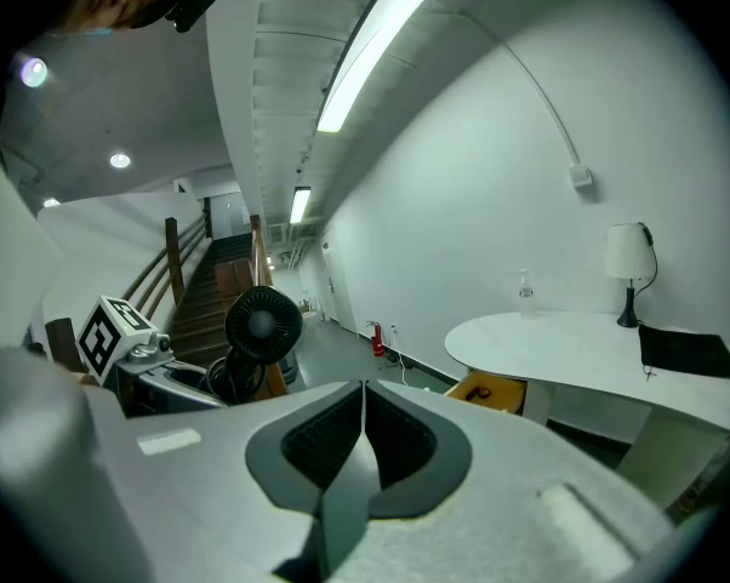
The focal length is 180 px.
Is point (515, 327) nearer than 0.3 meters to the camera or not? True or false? False
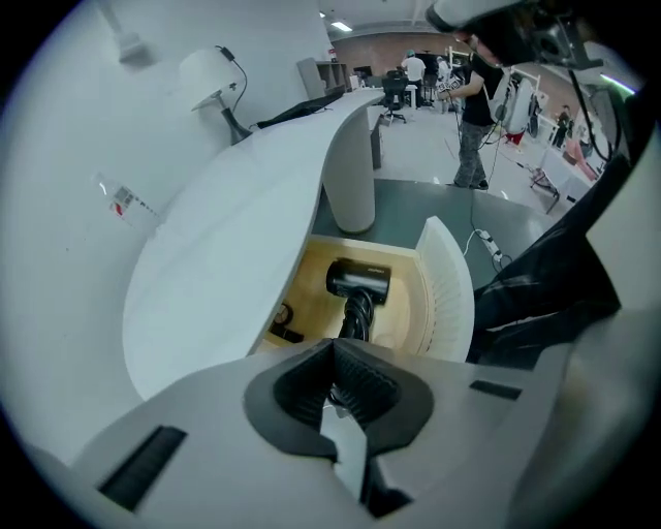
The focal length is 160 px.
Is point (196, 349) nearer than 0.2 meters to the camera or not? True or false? True
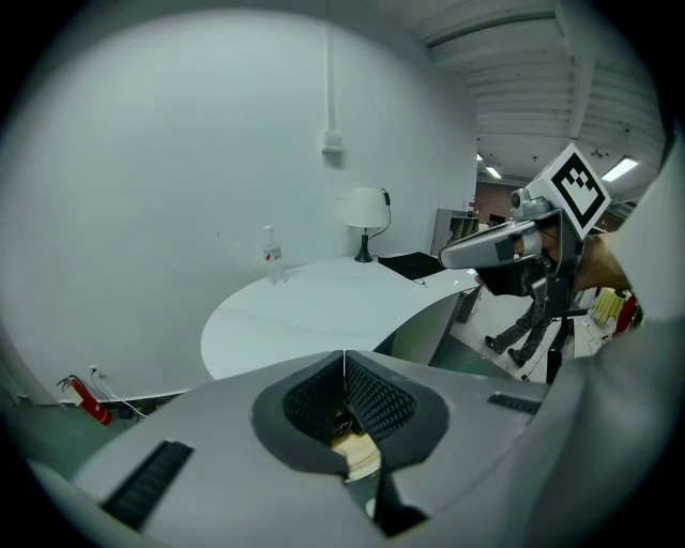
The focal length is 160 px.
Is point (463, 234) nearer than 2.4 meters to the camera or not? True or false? True
